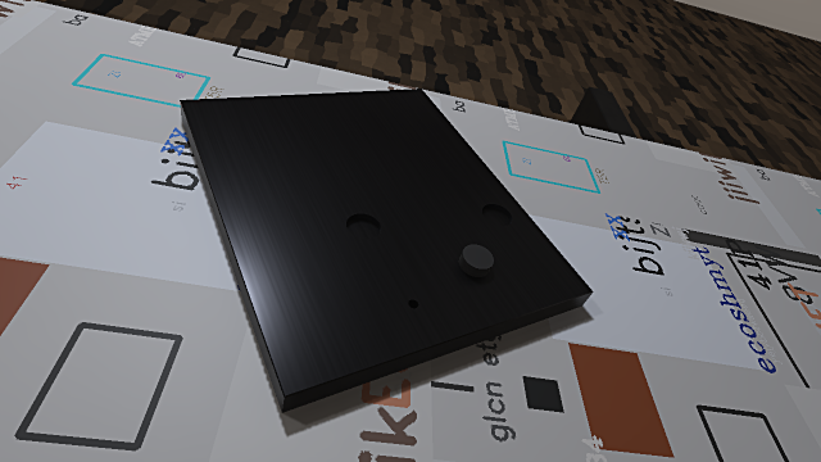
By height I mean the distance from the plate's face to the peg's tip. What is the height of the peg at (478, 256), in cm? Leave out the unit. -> 0.7
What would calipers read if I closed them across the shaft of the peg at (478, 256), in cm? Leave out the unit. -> 1.7
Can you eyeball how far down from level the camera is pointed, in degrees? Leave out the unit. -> 43
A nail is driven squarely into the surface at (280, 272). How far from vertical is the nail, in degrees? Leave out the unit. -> 0
